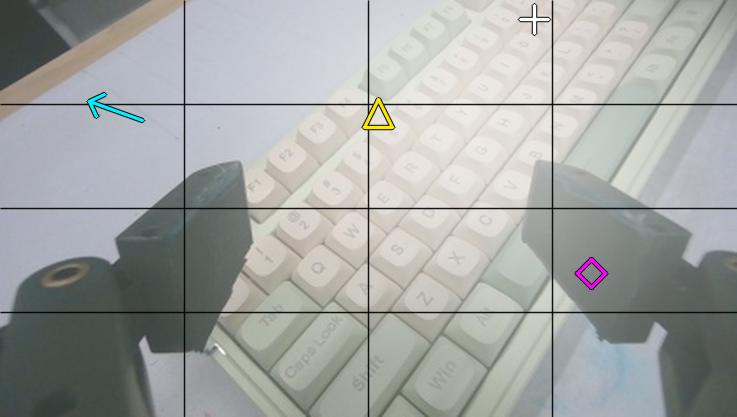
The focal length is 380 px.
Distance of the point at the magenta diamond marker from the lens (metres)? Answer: The point at the magenta diamond marker sits about 0.08m away.
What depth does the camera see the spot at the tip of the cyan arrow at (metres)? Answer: Close to 0.29m.
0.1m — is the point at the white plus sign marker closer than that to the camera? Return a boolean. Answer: false
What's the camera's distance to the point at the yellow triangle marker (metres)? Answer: It's 0.18m away.
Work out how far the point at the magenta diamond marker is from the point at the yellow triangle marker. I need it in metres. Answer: I'd say 0.13m.
